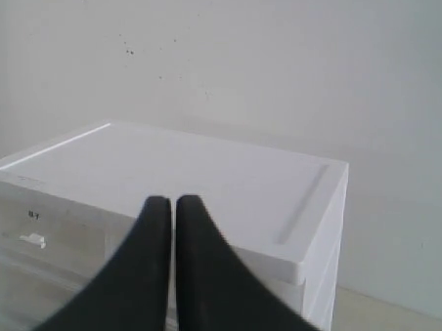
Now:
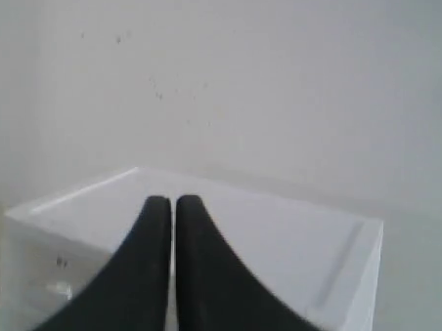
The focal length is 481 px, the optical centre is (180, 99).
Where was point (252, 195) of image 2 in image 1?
[223, 143]
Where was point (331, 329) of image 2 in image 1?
[291, 263]
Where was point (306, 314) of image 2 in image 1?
[268, 251]
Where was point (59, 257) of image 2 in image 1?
[30, 210]
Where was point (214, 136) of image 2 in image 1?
[186, 87]
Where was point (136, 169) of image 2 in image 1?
[108, 122]
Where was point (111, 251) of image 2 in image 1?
[81, 202]
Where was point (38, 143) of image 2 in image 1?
[11, 100]
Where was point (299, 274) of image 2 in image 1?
[264, 215]
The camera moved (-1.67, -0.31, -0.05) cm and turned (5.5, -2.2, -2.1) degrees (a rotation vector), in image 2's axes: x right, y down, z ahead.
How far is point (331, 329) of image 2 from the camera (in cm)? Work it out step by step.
In image 1: (291, 263)
Lens distortion: small
With the camera's turn undone = (291, 263) rotated by (-5.5, 2.2, 2.1) degrees = (308, 323)
Parallax in x = 308 - 331 = -23 px
Pixels from centre = 308 - 180 = 128 px
Depth = (focal length · move right - pixels from centre · move ahead) / parallax = (481 · (-1.67) - 128 · (-0.05)) / (-23) = (-803.27 - (-6.4)) / (-23) = -796.87 / (-23) = 34.6 cm
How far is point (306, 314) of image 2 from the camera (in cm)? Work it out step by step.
In image 1: (268, 251)
Lens distortion: small
With the camera's turn undone = (268, 251) rotated by (-5.5, 2.2, 2.1) degrees = (284, 309)
Parallax in x = 284 - 306 = -22 px
Pixels from centre = 284 - 180 = 104 px
Depth = (focal length · move right - pixels from centre · move ahead) / parallax = (481 · (-1.67) - 104 · (-0.05)) / (-22) = (-803.27 - (-5.2)) / (-22) = -798.07 / (-22) = 36.3 cm
